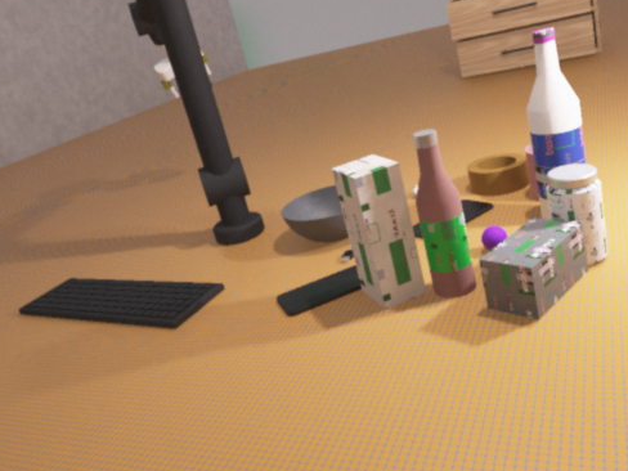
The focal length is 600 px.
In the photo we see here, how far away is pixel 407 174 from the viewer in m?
1.423

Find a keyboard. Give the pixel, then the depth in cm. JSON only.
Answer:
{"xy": [124, 301], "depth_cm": 108.9}

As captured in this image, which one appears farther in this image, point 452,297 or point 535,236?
point 452,297

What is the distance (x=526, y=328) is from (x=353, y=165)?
31.3cm

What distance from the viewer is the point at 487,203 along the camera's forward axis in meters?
1.105

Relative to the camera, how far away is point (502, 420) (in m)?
0.601

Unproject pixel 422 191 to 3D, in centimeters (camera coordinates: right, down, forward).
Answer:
(14.5, -5.9, 80.1)

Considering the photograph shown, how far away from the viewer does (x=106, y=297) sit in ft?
3.689

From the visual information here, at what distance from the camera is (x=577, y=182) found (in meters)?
0.785

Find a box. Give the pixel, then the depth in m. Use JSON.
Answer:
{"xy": [380, 229], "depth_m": 0.820}

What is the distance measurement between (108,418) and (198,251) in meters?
0.546

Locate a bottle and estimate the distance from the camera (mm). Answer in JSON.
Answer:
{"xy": [442, 221], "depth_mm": 800}

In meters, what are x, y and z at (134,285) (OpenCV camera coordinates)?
(-0.342, 0.094, 1.149)

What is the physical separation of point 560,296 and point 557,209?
0.122 m

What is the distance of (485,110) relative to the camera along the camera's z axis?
1.829 metres

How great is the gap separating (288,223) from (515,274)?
0.491m

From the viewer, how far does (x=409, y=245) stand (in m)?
0.843

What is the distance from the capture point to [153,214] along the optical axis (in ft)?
5.481

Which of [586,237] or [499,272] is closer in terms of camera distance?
[499,272]
